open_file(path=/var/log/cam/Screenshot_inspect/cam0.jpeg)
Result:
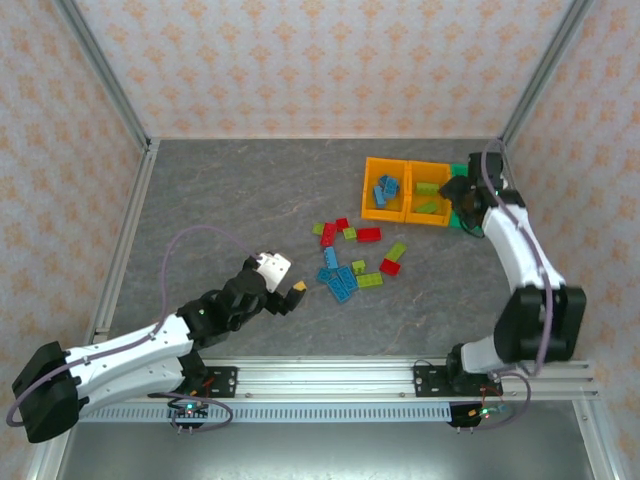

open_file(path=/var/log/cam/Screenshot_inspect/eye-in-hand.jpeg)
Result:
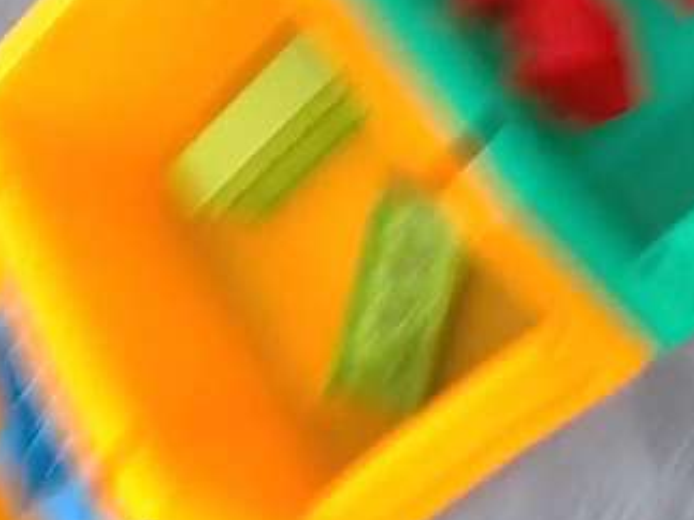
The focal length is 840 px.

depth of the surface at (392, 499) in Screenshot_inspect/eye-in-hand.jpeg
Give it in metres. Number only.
0.228

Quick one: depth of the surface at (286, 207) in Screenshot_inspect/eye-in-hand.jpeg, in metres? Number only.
0.294

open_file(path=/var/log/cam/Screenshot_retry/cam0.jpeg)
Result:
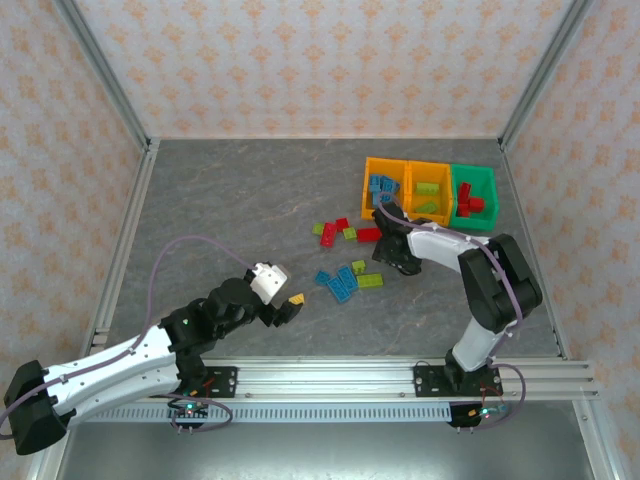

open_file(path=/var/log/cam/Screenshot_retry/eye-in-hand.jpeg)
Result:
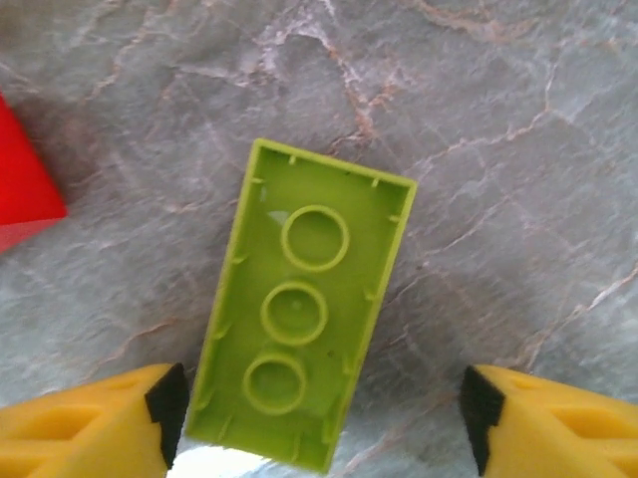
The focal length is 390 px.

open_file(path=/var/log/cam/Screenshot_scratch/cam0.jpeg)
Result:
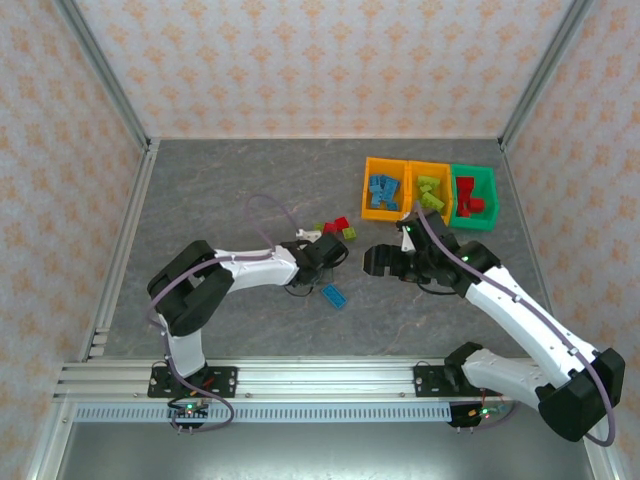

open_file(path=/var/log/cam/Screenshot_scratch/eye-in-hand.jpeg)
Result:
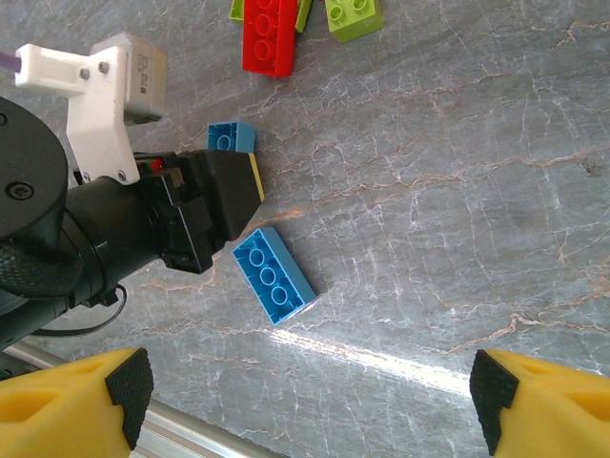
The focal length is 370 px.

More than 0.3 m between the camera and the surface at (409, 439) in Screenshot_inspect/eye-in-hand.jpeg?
no

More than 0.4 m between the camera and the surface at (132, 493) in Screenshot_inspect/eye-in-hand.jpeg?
no

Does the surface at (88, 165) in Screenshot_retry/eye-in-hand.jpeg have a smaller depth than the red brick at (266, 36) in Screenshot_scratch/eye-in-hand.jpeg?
yes

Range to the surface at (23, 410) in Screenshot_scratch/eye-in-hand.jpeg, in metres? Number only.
0.071

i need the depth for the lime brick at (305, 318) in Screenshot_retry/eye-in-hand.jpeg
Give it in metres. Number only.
0.085

